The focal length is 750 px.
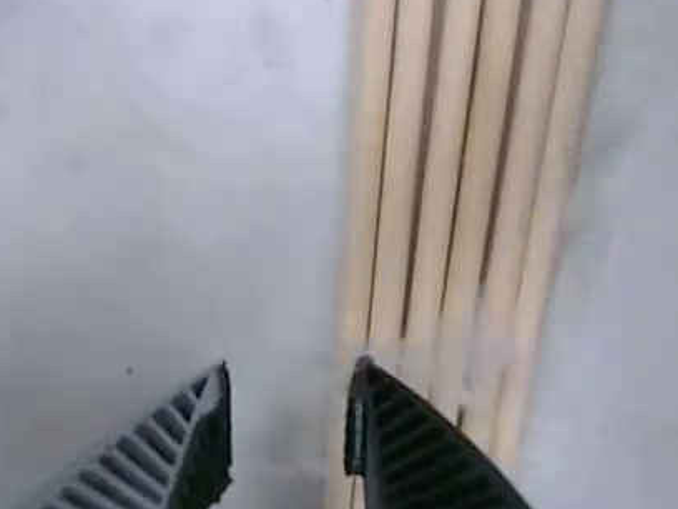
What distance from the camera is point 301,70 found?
0.137 m

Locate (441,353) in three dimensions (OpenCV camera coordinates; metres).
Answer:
(0.019, 0.019, 0.145)

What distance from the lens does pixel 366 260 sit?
14.2cm

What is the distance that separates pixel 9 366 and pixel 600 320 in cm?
11.9

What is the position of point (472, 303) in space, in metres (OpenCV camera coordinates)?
(0.025, 0.009, 0.143)

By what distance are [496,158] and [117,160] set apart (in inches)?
2.81

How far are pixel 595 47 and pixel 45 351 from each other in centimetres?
12.1

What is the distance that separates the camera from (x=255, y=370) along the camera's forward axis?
15.0cm

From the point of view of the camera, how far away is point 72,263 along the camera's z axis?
14.9cm

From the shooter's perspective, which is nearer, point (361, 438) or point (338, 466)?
point (361, 438)

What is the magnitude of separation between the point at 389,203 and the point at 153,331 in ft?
0.178

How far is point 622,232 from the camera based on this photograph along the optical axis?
0.452 feet

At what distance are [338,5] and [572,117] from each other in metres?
0.045

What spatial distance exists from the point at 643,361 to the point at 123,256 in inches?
3.95

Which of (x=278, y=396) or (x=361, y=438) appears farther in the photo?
(x=278, y=396)

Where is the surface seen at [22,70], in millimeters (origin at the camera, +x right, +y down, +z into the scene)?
(-61, -36, 142)

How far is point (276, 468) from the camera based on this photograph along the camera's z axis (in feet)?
0.505

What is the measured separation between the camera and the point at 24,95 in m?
0.143

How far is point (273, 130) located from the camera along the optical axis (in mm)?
140

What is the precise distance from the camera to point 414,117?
0.137 m
